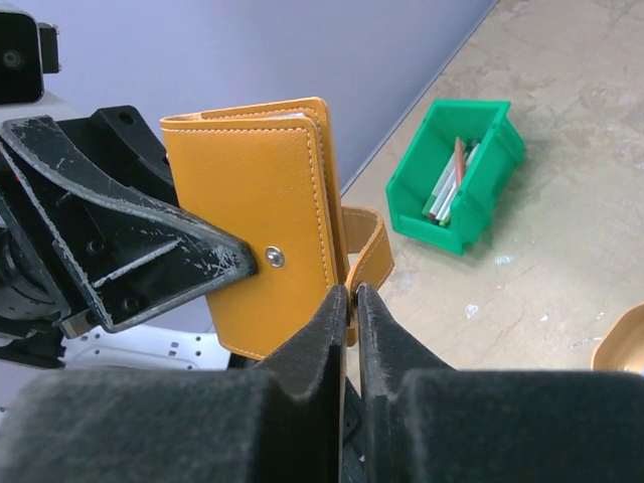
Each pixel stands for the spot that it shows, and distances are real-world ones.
point (111, 127) distance from point (558, 336) = 419 mm
point (127, 84) distance from point (458, 103) = 440 mm
point (624, 266) distance from point (598, 143) = 155 mm
further back: point (127, 84) or point (598, 143) = point (127, 84)
camera range to point (407, 103) = 787 mm
sensor-to-point (111, 127) distance = 220 mm
